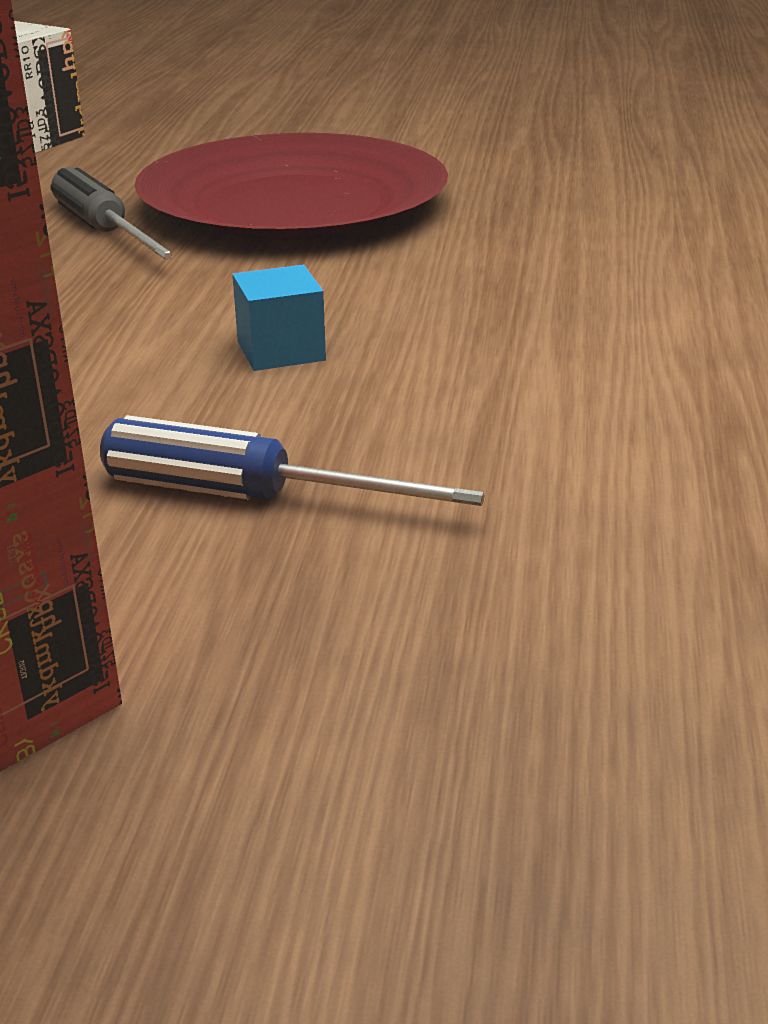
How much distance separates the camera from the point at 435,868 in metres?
0.300

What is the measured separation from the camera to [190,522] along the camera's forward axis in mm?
431

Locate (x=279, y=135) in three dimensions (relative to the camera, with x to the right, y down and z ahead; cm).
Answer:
(-6.4, -23.1, 76.9)

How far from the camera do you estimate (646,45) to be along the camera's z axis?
1056 mm

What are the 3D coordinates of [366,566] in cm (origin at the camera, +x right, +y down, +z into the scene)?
(-0.6, 1.8, 40.7)

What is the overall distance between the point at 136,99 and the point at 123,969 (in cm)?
77.0

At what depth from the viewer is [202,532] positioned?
1.395 ft

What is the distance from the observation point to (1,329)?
10.95 inches

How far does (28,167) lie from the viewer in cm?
26.8

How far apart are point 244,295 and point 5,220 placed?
255mm

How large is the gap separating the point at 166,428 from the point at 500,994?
0.240 meters

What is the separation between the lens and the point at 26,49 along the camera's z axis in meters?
0.775

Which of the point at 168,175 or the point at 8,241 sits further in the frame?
the point at 168,175

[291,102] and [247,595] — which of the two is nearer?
[247,595]

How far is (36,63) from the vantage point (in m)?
0.785

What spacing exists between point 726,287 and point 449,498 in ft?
0.837

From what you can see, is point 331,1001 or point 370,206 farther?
point 370,206
